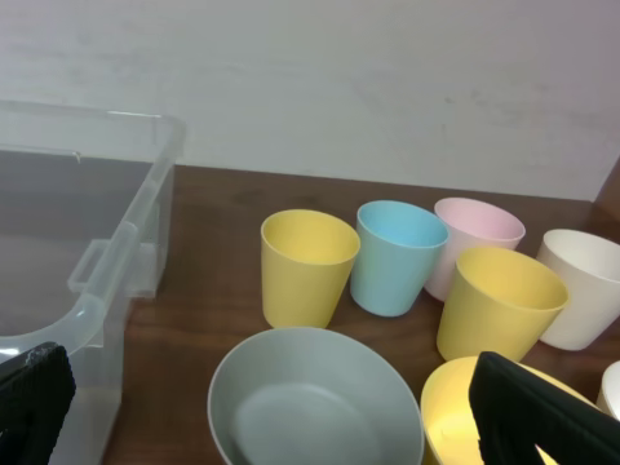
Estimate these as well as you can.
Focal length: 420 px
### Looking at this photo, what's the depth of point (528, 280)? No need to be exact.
332 millimeters.

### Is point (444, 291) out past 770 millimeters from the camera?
Nope.

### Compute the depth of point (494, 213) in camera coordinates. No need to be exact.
404 millimeters.

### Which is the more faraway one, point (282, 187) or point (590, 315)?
Point (282, 187).

